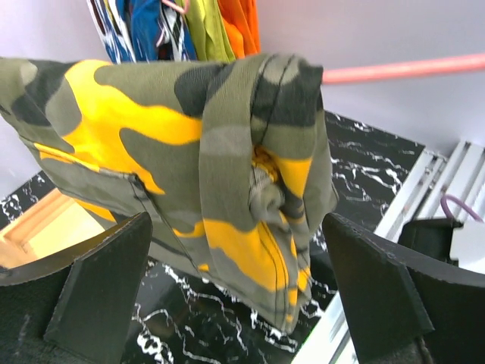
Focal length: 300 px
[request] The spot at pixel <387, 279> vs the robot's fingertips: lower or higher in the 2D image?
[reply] Lower.
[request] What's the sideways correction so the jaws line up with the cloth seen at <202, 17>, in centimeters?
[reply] Left 5.0 cm.
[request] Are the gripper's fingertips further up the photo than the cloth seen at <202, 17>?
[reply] No.
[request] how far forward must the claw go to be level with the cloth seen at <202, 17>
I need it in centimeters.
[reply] 30.5 cm.
